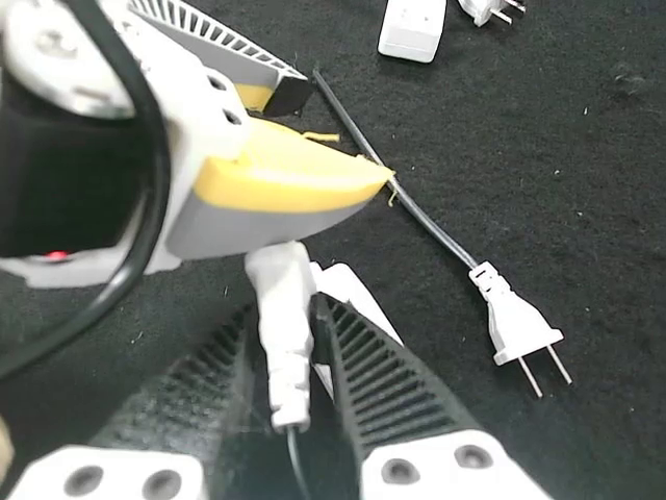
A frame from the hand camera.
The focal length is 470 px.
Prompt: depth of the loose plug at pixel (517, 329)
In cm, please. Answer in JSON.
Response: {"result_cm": 17.7}

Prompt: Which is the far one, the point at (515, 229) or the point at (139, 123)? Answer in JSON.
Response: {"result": "point at (515, 229)"}

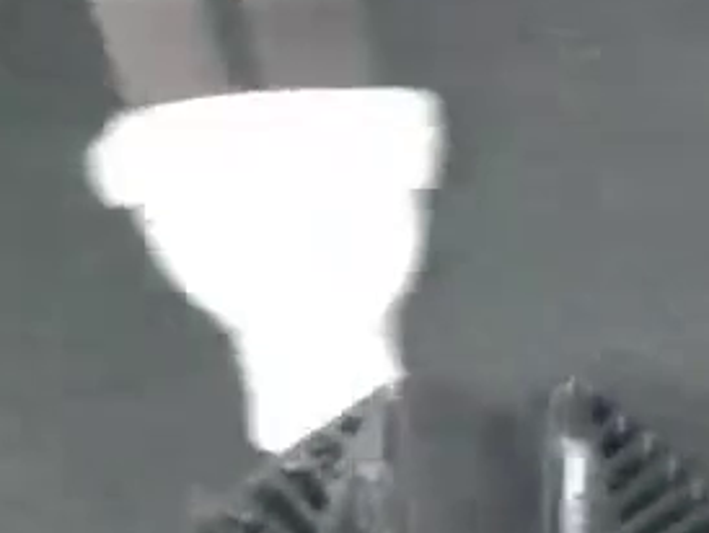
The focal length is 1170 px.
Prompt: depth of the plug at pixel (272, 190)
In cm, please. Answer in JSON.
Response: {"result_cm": 12.0}

